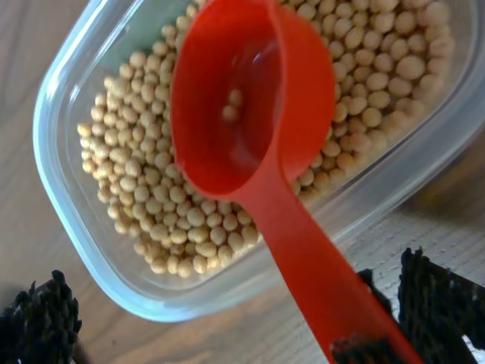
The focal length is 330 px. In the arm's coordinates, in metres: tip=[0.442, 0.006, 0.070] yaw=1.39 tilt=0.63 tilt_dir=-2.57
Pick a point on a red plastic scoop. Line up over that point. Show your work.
Red plastic scoop: pixel (253, 51)
Where the gripper would land: (241, 289)
Gap right in the image ~ -0.003 m
Gap up in the image ~ 0.085 m
Image right, in the arm's axes = (cos(yaw), sin(yaw)) = (cos(1.39), sin(1.39)) = (0.180, 0.984)
Image up, in the arm's axes = (-sin(yaw), cos(yaw)) = (-0.984, 0.180)
Move = gap right * image right + gap up * image up = -0.003 * (0.180, 0.984) + 0.085 * (-0.984, 0.180) = (-0.084, 0.012) m
Goal = tip + move = (0.442, 0.006) + (-0.084, 0.012) = (0.358, 0.018) m
Distance to move = sqrt((-0.084)**2 + 0.012**2) = 0.085 m
Already lined up (within 0.02 m)? 0.085 >= 0.02, so no
